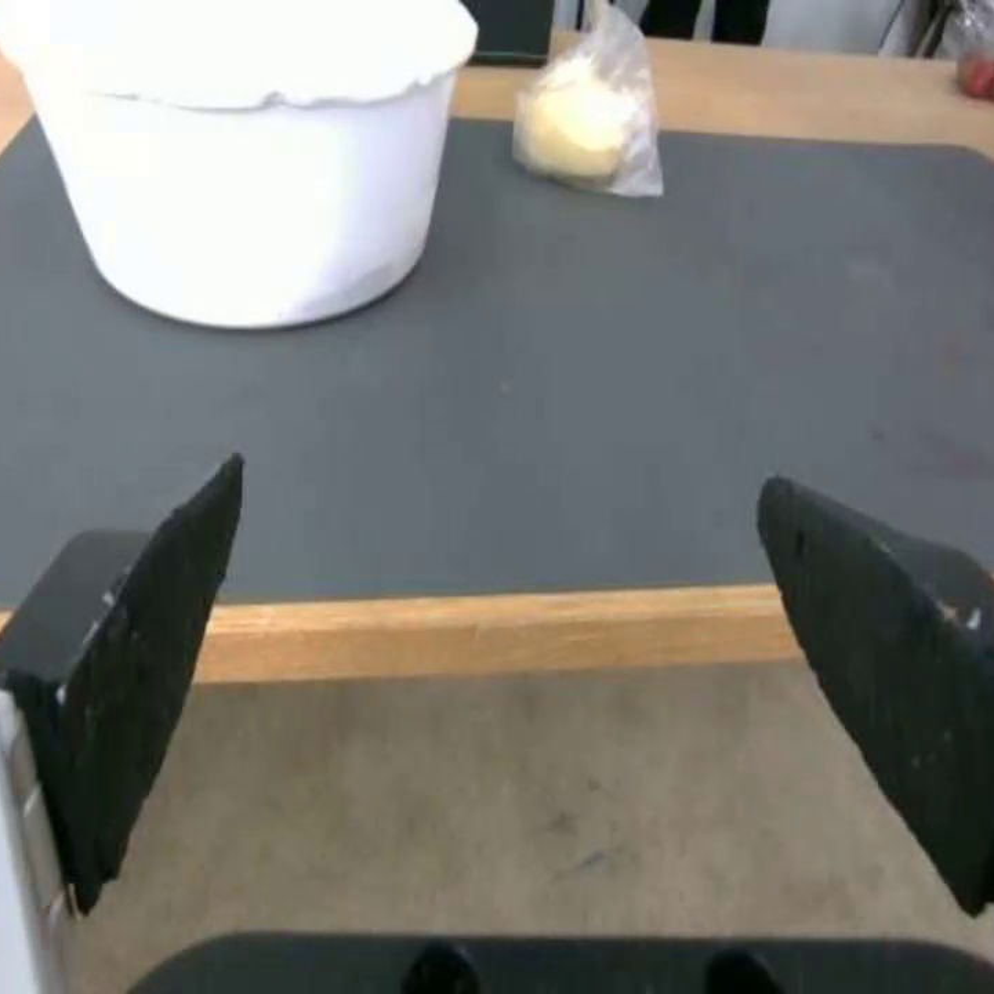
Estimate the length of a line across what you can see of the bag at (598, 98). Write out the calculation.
Real span ≈ 8.8 cm
Edge pixels: (518, 98), (653, 98)
Apparent span = 653 - 518 = 135 px
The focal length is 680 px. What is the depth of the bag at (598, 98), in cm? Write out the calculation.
Depth = focal length × real span / apparent span = 680 × 8.8 / 135 = 44.3 cm
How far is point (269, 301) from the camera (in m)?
0.312
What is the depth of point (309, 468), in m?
0.270
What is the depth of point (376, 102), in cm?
27.8
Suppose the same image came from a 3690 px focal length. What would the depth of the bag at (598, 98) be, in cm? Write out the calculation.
Depth = focal length × real span / apparent span = 3690 × 8.8 / 135 = 240.5 cm
